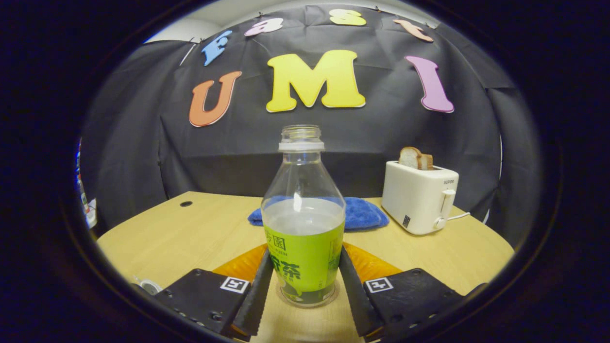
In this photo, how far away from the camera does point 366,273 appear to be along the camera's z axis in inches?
2.90

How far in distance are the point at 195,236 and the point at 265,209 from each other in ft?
1.035

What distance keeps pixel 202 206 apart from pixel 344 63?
80.1cm

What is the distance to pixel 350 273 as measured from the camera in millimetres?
79

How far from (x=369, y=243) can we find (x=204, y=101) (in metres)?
0.909

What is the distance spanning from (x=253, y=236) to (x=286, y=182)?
0.886 feet

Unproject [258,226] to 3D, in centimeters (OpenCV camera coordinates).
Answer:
(-11.6, 15.3, 34.8)

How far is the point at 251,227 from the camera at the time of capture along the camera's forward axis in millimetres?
339

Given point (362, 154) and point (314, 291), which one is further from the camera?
point (362, 154)

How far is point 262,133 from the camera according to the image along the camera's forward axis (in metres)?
0.544

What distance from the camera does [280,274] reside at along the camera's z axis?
9.9cm

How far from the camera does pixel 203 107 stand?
22.95 inches

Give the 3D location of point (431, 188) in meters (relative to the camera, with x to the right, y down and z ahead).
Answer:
(0.249, 0.036, 0.230)

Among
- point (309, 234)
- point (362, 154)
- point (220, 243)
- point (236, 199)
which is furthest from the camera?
point (236, 199)

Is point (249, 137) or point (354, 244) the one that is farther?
point (249, 137)

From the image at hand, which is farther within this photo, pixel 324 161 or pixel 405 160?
pixel 324 161

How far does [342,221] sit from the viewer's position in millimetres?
99

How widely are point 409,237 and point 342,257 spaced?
267 mm

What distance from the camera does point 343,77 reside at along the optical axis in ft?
1.494

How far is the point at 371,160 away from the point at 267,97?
0.464 m

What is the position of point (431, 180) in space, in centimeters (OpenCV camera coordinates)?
(24.6, 1.8, 22.9)

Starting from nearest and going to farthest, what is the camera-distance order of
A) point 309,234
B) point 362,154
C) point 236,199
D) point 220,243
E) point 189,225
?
point 309,234 < point 220,243 < point 189,225 < point 362,154 < point 236,199

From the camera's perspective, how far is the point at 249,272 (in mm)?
78
